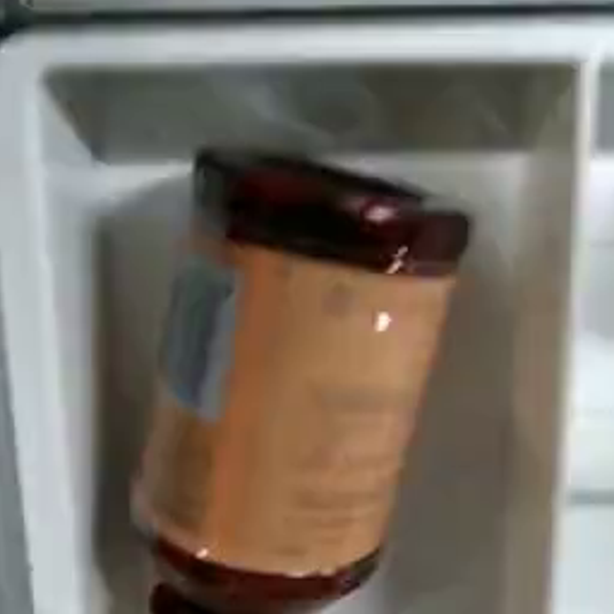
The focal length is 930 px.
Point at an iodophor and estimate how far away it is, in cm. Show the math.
Pixel: (298, 404)
Endpoints: (150, 430), (400, 476)
Apparent size = √((400 − 150)² + (476 − 430)²) = 254 px
Physical size ≈ 4.0 cm
Distance from the camera = focal length × physical size ÷ apparent size = 930 × 4.0 ÷ 254 = 14.6 cm
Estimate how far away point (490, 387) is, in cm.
17.4
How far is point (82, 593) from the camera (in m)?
0.16
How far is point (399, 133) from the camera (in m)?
0.16
